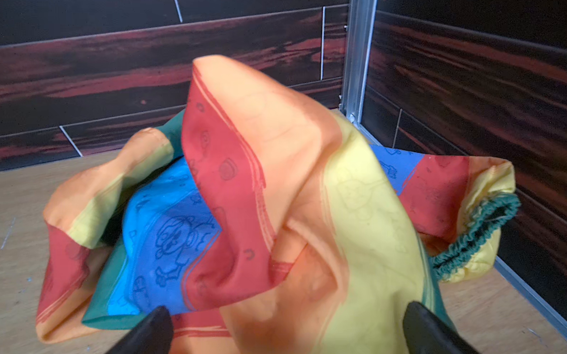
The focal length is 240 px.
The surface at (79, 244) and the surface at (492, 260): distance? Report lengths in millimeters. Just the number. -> 303
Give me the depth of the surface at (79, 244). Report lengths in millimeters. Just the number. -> 167
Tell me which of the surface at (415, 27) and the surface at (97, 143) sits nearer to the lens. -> surface at (415, 27)
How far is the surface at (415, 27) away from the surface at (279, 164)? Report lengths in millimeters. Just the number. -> 320
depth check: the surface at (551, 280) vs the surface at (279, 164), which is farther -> surface at (551, 280)
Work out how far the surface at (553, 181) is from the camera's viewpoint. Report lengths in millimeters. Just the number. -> 201
